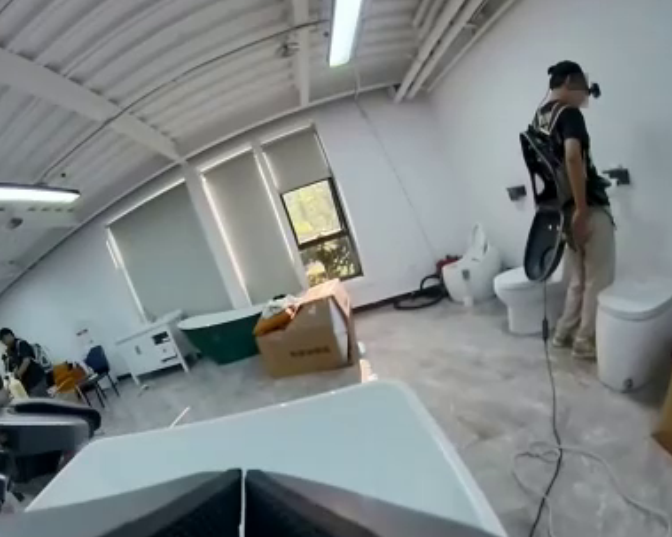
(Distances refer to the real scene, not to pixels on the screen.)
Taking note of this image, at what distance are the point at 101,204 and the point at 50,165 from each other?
1.20m

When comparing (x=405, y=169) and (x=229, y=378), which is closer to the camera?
(x=229, y=378)

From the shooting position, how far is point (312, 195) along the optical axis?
3.72 meters

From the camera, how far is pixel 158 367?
2.93 meters

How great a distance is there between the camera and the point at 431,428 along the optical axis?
24.89 inches

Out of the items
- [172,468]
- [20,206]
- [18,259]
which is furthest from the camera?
[18,259]

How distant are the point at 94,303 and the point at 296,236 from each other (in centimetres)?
330.6

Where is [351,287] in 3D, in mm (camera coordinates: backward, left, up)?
(-3760, -221, -260)

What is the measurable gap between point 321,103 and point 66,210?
3763 mm

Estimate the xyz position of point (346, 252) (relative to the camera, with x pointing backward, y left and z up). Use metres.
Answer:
(-3.857, -0.149, 0.220)

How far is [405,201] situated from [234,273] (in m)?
2.42

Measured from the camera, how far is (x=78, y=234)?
292.3cm

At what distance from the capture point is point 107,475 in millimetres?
655

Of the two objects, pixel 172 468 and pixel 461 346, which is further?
pixel 461 346

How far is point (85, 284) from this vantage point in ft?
9.77

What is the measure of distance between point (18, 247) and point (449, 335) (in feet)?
19.05

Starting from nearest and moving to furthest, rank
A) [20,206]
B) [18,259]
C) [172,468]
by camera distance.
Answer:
1. [172,468]
2. [20,206]
3. [18,259]

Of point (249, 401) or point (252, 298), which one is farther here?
point (252, 298)

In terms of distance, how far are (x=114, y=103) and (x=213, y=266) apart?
2290 mm

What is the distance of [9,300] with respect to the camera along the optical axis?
101.80 inches

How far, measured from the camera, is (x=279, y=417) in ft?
2.78

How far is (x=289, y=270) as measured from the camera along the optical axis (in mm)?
3648

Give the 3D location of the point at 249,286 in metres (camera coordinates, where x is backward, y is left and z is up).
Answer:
(-3.615, 1.192, -0.221)
